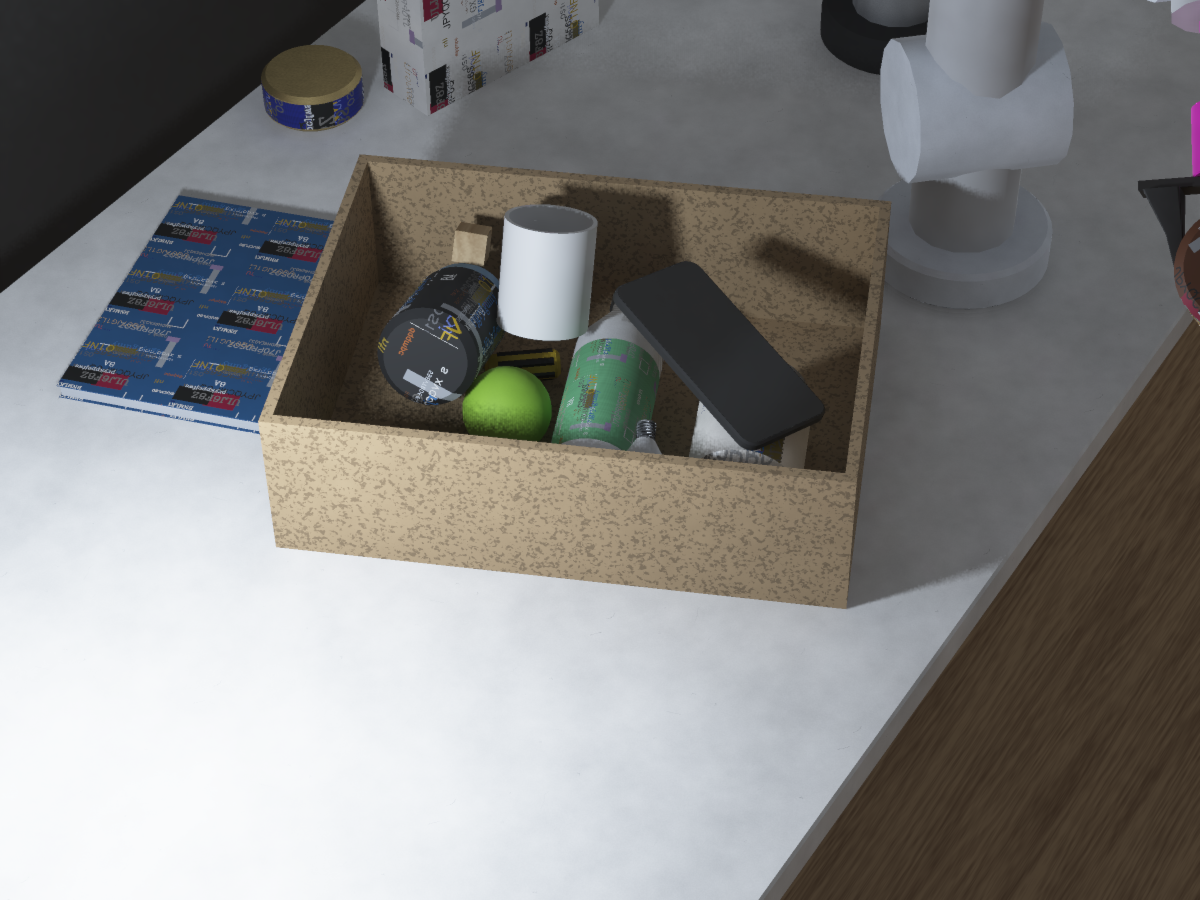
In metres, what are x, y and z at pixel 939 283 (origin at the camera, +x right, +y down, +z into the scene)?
(0.260, -0.127, 1.930)

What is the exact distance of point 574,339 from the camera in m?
1.923

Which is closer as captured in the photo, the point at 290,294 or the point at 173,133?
the point at 290,294

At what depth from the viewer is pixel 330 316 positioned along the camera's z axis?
1.827 meters

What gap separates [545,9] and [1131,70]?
1.667ft

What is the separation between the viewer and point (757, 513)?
1671mm

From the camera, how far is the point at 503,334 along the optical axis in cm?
186.6

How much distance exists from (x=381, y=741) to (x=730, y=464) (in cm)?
29.0

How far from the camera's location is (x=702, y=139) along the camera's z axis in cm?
211.1

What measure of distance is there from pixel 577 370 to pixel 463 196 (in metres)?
0.184

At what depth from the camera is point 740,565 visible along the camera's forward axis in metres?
1.707

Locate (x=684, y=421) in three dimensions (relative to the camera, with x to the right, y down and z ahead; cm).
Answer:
(6.2, -2.1, 185.4)

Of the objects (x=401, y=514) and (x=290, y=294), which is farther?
(x=290, y=294)

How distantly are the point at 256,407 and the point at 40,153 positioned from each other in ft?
1.413

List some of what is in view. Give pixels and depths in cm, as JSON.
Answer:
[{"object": "phone", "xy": [719, 355], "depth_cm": 175.3}, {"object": "mug", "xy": [546, 272], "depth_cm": 178.4}]

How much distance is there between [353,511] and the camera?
1732mm

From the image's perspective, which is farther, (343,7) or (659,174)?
(343,7)

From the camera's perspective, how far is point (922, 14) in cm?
216.5
